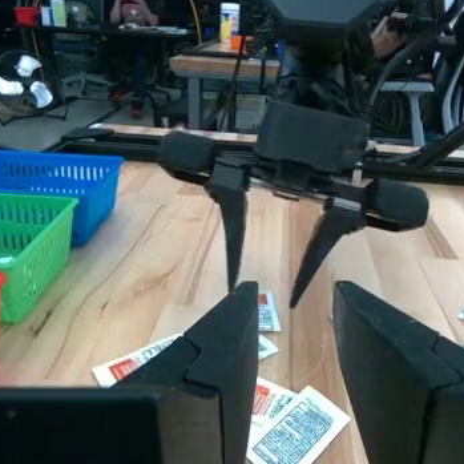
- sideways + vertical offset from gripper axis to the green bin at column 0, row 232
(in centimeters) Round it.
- Aligning the claw with the green bin at column 0, row 232 in the end effector's frame takes 24 centimeters to the left and 7 centimeters down.
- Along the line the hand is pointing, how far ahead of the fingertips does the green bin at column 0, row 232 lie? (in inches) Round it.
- Depth-wise, along the approach, the green bin at column 0, row 232 lies in front of the fingers by 10 inches.
